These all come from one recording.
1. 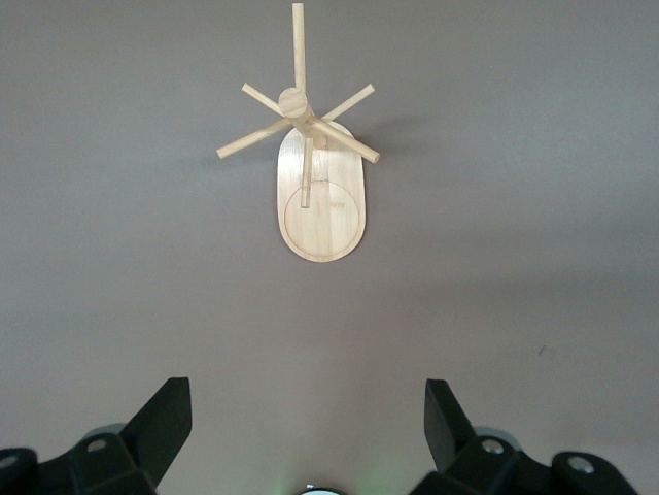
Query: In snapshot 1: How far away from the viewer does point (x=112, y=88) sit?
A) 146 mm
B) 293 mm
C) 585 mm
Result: C) 585 mm
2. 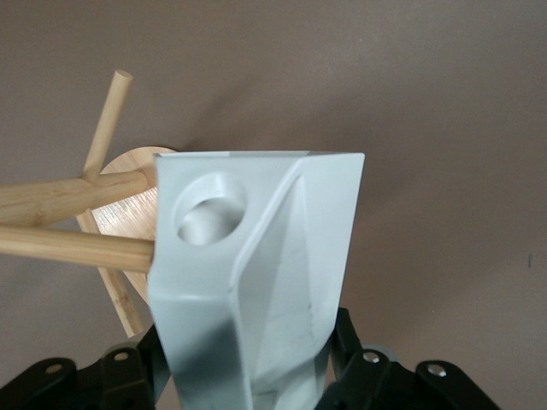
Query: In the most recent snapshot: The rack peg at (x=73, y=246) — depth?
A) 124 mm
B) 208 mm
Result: A) 124 mm
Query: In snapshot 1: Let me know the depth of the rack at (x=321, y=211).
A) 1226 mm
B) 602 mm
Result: B) 602 mm
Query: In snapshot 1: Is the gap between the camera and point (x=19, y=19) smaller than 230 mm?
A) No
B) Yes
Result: A) No
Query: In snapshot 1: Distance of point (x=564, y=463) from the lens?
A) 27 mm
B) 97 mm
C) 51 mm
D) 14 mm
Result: B) 97 mm
